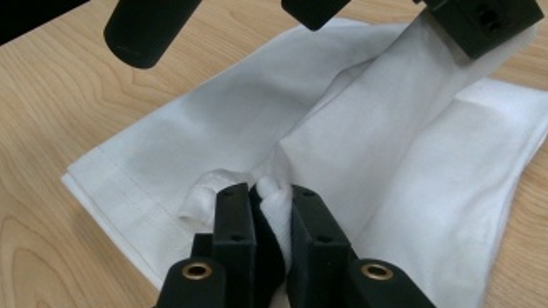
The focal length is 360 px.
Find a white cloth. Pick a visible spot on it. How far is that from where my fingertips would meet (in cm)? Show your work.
Where the fingertips would meet: pixel (256, 220), depth ≈ 11.2 cm
White cloth: pixel (347, 104), depth ≈ 13.2 cm
Ahead = object depth - fingertip depth = 13.2 - 11.2 = 2.0 cm
Right of the fingertips ≈ 3.5 cm
Down from the fingertips ≈ -4.1 cm
Straight-line distance = sqrt(ahead^2 + right^2 + down^2) = sqrt(2.0^2 + 3.5^2 + (-4.1)^2) = 5.7 cm
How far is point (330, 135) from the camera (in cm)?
12.6
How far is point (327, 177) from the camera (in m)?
0.121
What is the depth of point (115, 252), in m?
0.173
